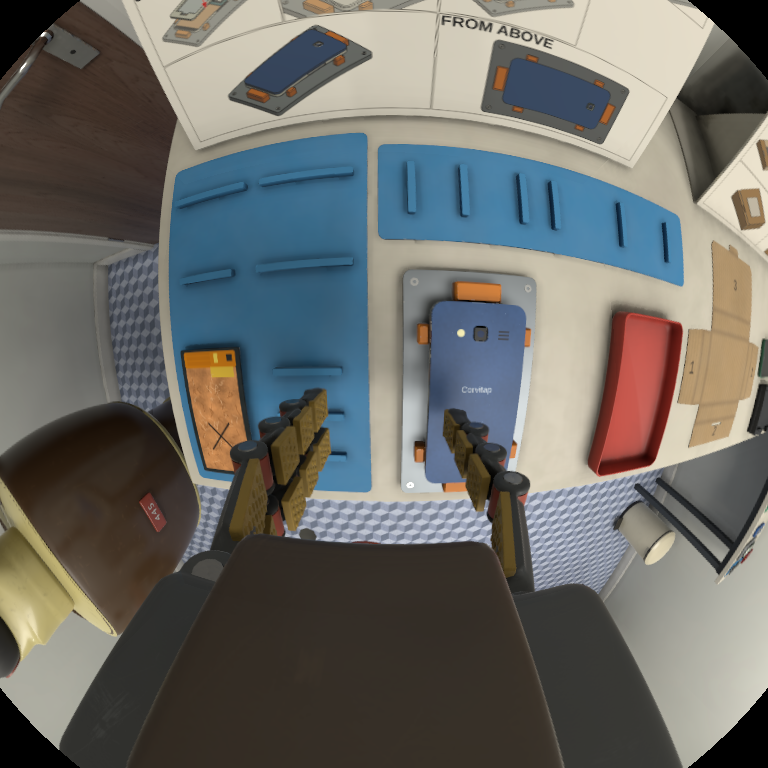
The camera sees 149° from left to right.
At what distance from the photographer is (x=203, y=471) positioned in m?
0.258

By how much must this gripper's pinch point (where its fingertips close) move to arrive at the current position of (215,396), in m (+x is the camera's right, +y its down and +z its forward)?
(-0.146, -0.018, 0.059)

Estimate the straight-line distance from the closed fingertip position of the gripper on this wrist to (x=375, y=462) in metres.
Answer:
0.092

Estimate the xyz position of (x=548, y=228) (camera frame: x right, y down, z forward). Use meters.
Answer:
(0.134, -0.126, 0.191)

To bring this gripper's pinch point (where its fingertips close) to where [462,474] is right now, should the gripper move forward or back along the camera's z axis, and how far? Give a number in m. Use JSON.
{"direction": "back", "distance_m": 0.031}

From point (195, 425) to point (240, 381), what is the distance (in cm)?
7.2

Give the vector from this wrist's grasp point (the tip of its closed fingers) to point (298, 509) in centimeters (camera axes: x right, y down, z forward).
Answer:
(-3.9, 2.7, -4.6)

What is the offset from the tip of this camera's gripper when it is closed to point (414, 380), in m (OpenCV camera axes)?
(0.022, -0.032, 0.054)

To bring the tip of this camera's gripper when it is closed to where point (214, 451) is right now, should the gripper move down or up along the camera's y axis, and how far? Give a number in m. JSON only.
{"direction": "down", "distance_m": 0.034}

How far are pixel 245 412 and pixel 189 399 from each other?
0.061m

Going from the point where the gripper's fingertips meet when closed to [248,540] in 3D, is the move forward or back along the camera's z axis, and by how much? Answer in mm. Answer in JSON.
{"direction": "back", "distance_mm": 138}

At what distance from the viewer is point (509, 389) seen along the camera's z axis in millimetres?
201

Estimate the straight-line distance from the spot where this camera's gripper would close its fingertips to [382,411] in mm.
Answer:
71

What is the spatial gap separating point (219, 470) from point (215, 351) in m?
0.116

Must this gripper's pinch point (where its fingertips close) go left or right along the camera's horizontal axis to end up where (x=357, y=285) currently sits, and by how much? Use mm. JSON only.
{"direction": "left", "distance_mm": 20}

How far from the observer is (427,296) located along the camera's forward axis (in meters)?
0.204

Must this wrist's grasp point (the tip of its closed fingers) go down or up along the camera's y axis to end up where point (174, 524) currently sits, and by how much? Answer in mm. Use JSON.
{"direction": "down", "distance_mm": 209}

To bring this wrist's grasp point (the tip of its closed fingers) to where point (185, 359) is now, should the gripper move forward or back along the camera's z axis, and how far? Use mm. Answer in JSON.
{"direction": "forward", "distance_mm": 51}

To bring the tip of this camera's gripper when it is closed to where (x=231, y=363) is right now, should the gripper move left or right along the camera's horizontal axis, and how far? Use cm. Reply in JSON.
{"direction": "left", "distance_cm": 12.5}

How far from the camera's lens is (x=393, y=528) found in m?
1.301
